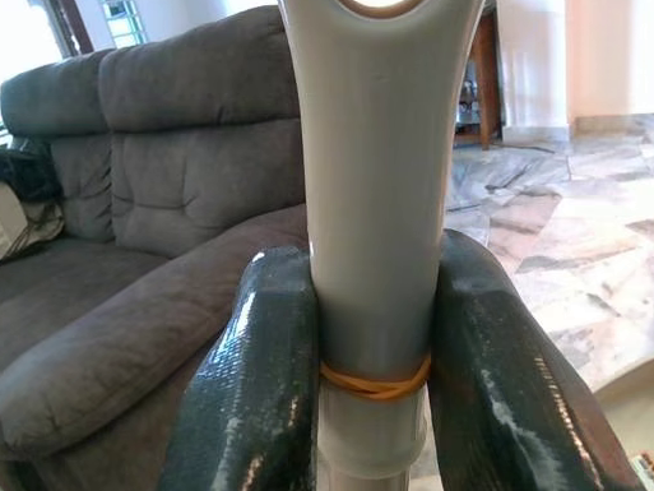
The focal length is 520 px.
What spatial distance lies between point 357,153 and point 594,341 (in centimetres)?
132.0

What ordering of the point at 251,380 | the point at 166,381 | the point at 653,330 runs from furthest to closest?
the point at 653,330 > the point at 166,381 > the point at 251,380

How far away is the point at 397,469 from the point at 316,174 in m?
0.063

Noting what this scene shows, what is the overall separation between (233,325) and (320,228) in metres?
0.018

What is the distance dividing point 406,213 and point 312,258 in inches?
0.72

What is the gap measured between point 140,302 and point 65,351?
126 millimetres

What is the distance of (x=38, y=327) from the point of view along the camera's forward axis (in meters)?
0.981

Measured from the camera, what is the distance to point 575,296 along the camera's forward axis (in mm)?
1369

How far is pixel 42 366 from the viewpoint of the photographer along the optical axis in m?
0.768

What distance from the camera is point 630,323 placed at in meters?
1.234

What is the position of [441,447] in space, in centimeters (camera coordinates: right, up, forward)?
(1.7, -3.0, 7.7)

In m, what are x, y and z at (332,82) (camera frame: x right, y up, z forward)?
(0.001, 0.020, 0.063)

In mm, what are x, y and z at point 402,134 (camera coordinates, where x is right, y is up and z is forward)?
(9, 14, 64)

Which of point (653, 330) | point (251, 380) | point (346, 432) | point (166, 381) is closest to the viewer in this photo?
point (251, 380)

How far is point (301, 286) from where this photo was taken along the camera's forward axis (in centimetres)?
7.7

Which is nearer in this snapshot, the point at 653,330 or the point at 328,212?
the point at 328,212

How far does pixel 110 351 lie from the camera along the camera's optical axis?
0.770 meters

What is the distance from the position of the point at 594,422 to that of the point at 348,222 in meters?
0.038

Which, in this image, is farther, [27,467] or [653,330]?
[653,330]

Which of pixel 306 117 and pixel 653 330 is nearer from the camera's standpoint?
pixel 306 117

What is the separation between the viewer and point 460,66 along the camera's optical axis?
65mm

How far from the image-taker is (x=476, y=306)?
73 mm

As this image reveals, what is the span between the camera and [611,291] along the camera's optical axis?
135.7 cm
